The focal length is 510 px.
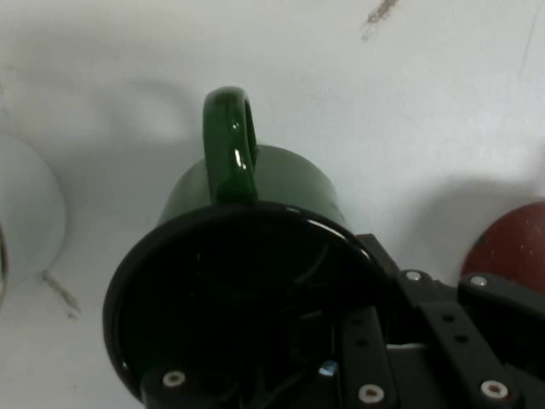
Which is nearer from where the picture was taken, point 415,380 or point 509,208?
point 415,380

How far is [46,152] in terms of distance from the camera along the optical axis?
24.2 centimetres

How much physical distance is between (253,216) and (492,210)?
17.7 centimetres

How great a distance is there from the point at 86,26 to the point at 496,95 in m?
0.197

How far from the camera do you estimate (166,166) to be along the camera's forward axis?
24.9cm

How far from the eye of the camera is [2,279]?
17.7 cm

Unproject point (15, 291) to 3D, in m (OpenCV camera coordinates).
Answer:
(-0.126, 0.043, 0.254)

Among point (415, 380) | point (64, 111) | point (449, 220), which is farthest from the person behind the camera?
point (449, 220)

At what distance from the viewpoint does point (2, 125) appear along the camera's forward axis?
9.40 inches

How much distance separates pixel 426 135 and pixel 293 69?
0.242 feet

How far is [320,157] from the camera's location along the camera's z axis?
0.255 meters

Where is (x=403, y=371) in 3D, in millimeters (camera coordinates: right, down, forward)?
(27, 35, 109)

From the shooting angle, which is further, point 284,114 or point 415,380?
point 284,114

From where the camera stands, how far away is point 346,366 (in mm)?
104

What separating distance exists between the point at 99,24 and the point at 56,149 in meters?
0.061

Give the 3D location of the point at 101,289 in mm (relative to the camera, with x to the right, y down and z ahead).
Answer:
(-85, 43, 258)

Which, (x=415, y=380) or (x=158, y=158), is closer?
(x=415, y=380)

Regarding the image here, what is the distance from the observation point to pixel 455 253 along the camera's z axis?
27.0 cm

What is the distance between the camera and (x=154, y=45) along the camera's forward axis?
0.238 meters

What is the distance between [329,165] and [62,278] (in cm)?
14.2

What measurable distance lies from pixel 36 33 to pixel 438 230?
0.214 m

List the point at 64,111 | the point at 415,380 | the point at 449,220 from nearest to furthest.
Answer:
the point at 415,380 → the point at 64,111 → the point at 449,220

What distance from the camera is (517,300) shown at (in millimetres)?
135
